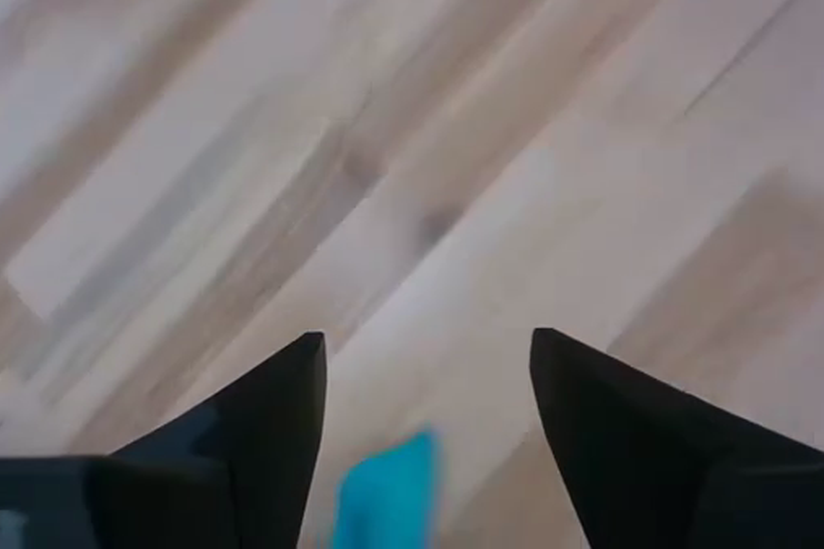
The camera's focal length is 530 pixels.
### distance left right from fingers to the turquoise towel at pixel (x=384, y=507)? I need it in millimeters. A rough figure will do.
left: 7

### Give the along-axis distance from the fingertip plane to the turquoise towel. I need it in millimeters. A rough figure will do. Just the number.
86

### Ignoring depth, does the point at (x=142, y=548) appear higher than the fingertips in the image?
no

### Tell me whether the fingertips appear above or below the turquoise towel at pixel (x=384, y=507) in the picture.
above

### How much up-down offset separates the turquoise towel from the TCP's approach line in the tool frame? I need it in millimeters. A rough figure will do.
down: 128

